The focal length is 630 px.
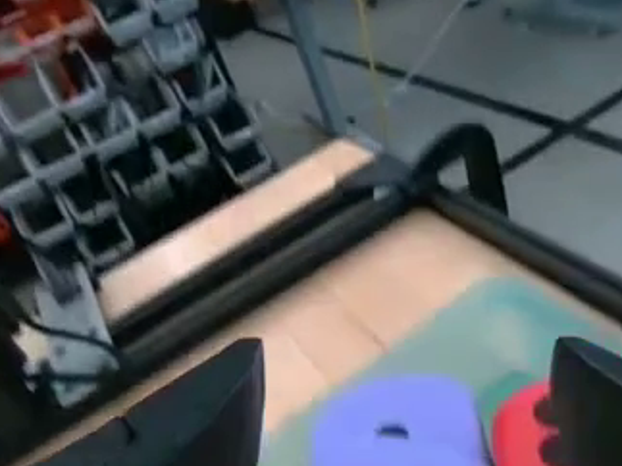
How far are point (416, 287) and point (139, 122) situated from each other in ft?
5.532

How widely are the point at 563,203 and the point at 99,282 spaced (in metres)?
1.525

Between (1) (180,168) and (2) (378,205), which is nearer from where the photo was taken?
(2) (378,205)

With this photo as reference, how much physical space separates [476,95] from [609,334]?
230.0cm

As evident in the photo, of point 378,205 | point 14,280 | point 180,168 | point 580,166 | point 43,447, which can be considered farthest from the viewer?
point 14,280

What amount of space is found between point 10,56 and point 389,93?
1.568 m

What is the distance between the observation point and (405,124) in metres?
2.541

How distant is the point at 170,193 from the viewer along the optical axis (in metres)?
2.140

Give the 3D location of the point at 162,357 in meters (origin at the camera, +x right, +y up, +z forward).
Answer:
(-0.114, -0.096, 0.488)

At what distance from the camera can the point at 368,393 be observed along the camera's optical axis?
29.8cm

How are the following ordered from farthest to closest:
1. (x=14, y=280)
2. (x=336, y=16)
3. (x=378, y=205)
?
(x=336, y=16), (x=14, y=280), (x=378, y=205)

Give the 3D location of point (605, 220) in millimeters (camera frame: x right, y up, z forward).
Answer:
(813, 34, 1684)

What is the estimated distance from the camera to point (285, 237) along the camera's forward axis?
0.552m

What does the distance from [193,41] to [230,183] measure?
0.489 m

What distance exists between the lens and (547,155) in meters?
2.028

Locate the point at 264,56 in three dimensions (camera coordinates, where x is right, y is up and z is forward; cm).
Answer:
(-26.7, 104.1, 378.2)

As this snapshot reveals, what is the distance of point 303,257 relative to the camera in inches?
20.44

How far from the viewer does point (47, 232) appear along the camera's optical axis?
200.6 cm

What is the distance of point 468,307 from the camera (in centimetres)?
43.0

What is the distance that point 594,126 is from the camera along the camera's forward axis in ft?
6.784

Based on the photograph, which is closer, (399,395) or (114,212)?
(399,395)

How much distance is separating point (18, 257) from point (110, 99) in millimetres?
831
